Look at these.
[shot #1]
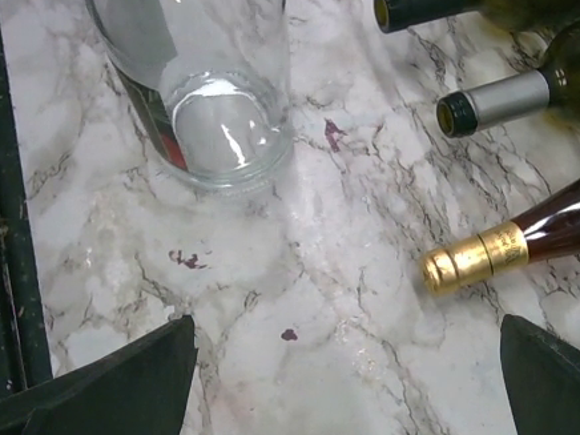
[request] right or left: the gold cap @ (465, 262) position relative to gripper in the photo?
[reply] Right.
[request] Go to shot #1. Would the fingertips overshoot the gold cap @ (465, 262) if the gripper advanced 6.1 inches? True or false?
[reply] True.
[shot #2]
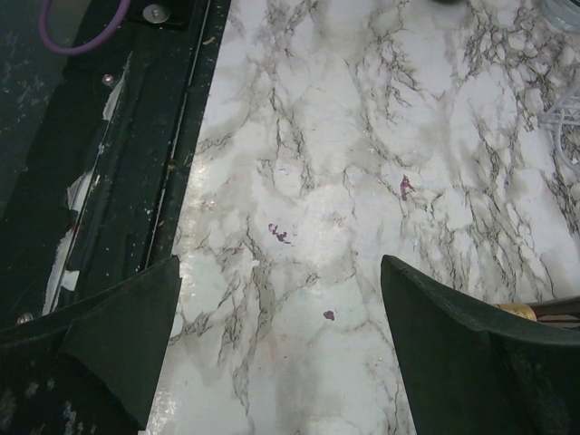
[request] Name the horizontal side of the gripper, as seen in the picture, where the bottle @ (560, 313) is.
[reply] Right.
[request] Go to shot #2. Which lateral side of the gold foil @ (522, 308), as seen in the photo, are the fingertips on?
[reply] Left.
